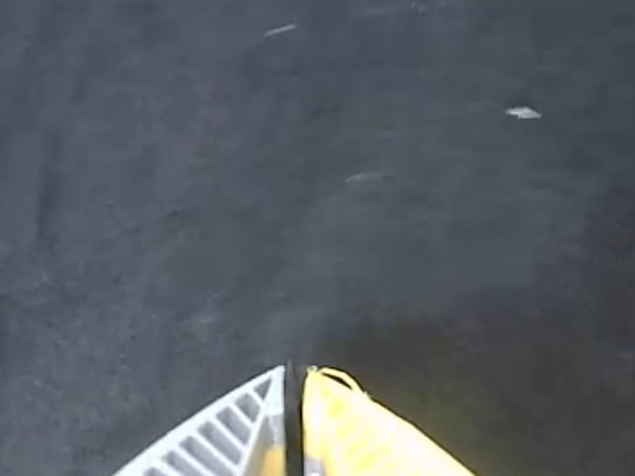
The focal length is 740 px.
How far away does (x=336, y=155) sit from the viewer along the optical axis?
0.463 ft

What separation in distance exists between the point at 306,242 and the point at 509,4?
58 mm

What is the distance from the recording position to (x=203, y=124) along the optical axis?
143mm

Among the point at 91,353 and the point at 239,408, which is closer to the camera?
the point at 239,408

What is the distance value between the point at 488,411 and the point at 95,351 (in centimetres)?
7.8

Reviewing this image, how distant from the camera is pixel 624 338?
5.38 inches

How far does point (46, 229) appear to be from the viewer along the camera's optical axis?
0.15 meters

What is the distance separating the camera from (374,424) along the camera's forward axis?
0.375 ft

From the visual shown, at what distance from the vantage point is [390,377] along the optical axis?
5.51 inches

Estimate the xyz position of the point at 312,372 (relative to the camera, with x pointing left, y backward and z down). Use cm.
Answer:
(0.1, -13.6, 2.5)

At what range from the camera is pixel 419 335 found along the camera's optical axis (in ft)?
0.46

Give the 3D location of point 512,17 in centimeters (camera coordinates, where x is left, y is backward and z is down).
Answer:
(-3.6, -13.8, -4.1)

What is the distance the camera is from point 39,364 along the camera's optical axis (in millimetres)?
147

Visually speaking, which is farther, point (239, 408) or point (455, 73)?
point (455, 73)

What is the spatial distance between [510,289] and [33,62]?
0.333 ft

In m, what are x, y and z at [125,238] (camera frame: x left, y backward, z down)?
(0.037, -0.145, 0.000)

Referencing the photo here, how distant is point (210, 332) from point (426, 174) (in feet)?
0.17

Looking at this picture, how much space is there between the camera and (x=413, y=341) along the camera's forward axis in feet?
0.46

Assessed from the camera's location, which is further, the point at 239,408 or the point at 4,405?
the point at 4,405

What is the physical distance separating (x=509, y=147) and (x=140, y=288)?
76 millimetres
